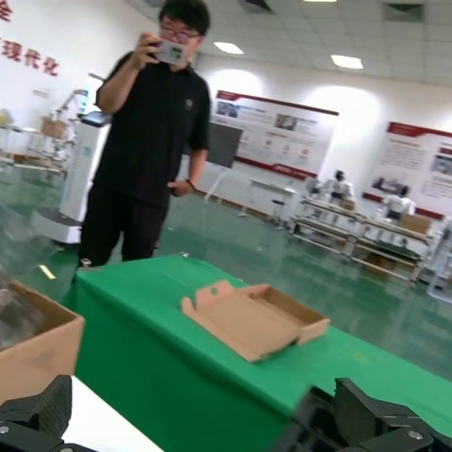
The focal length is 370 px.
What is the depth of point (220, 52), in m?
8.498
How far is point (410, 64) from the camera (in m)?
6.271
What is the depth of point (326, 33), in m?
6.072
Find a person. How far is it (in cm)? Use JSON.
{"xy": [146, 140], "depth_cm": 163.8}
